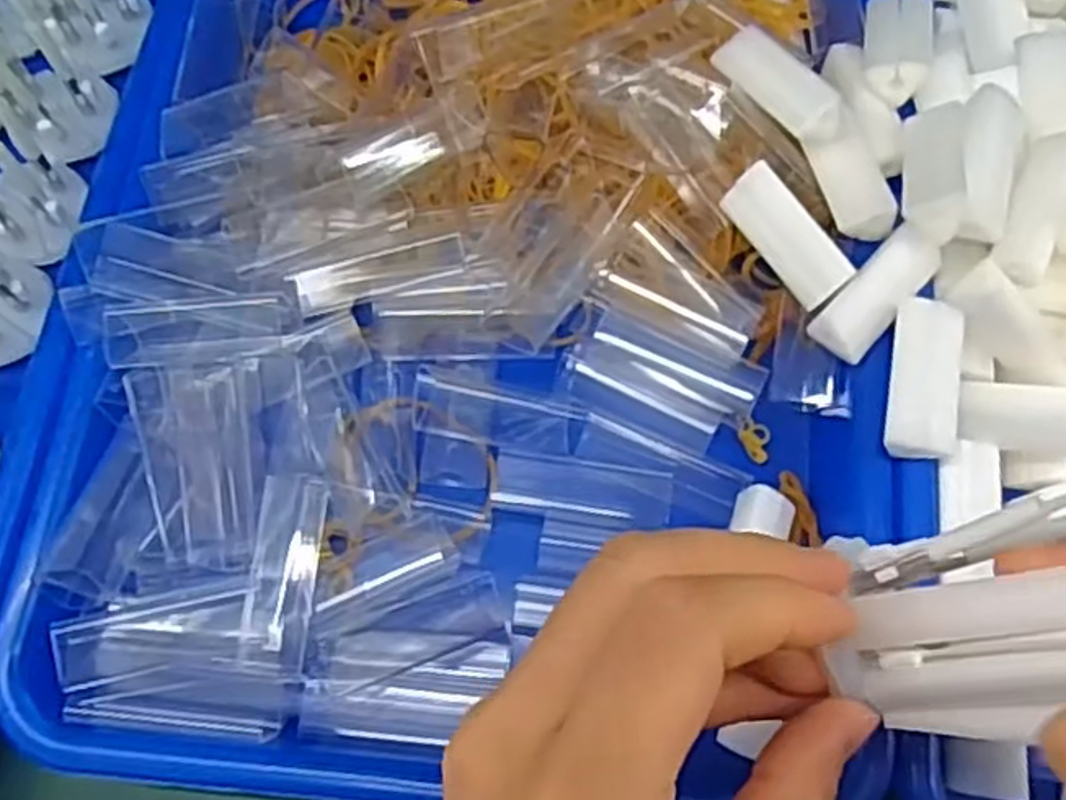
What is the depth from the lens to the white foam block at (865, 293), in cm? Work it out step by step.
Edges: (925, 238), (827, 350)
True size across the view ≈ 4.4 cm
Size in the image = √((925 - 827)² + (350 - 238)²) = 149 px
Focal length ≈ 990 px
Distance = focal length × true size / size in the image = 990 × 4.4 / 149 = 29.2 cm
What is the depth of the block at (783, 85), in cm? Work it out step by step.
Edges: (726, 40), (836, 132)
True size across the view ≈ 4.5 cm
Size in the image = √((836 - 726)² + (132 - 40)²) = 143 px
Distance = focal length × true size / size in the image = 990 × 4.5 / 143 = 31.2 cm
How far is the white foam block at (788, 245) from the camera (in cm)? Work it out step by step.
Edges: (737, 179), (834, 293)
True size across the view ≈ 4.6 cm
Size in the image = √((834 - 737)² + (293 - 179)²) = 150 px
Distance = focal length × true size / size in the image = 990 × 4.6 / 150 = 30.4 cm
